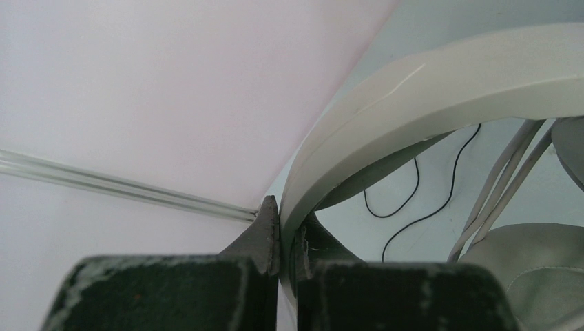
* **straight-line distance the surface at (264, 56) to the surface at (40, 118):** 44.1 centimetres
* **further back: the surface at (127, 181) or the surface at (569, 39):** the surface at (127, 181)
* **farther of the surface at (40, 118) and the surface at (135, 151):** the surface at (135, 151)
* **Euclidean distance the surface at (135, 151) to the surface at (215, 69):** 25.5 centimetres
* **the surface at (215, 69) camera distance:** 59.9 centimetres
* **d(the surface at (569, 39), the surface at (127, 181)):** 76.5 centimetres
